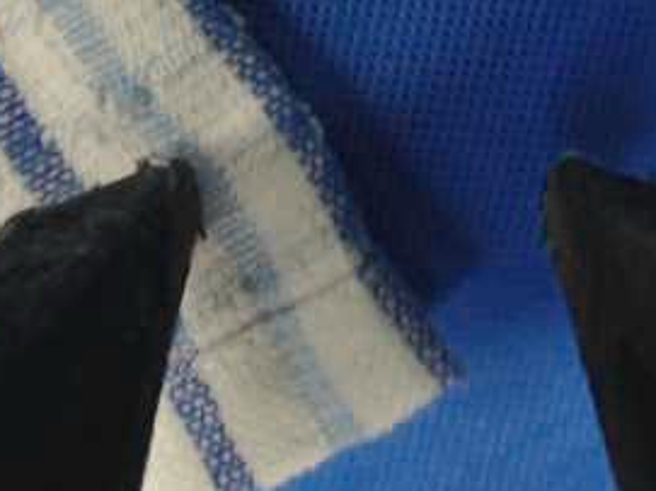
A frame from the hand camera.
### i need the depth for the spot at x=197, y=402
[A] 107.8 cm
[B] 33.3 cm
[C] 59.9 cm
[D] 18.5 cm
D

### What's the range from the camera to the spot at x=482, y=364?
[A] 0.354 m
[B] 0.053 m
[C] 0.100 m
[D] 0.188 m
D

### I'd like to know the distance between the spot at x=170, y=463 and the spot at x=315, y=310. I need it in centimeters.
2.5 cm.

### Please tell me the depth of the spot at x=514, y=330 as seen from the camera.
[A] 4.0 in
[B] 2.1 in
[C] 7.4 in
C

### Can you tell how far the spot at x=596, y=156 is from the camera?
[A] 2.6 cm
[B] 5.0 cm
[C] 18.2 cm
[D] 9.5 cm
C

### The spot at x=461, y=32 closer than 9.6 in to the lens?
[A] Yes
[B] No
A

